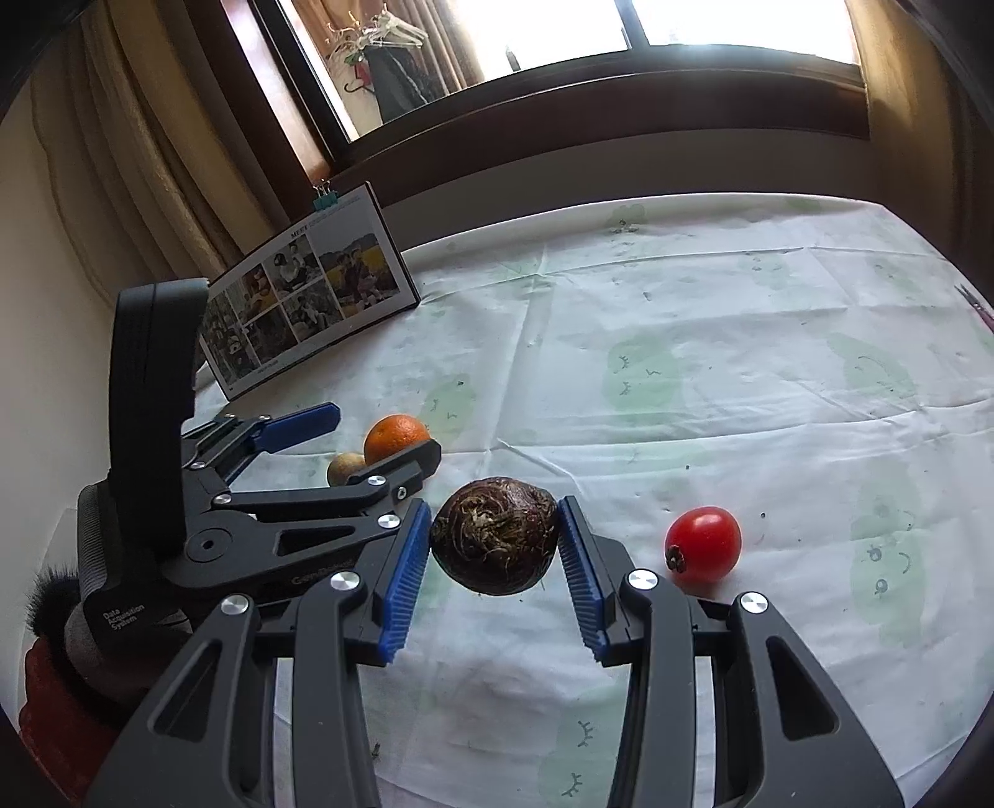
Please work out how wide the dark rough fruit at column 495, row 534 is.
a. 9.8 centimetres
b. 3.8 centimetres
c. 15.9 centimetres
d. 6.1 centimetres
b.

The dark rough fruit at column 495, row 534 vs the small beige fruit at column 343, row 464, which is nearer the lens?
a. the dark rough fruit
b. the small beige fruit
a.

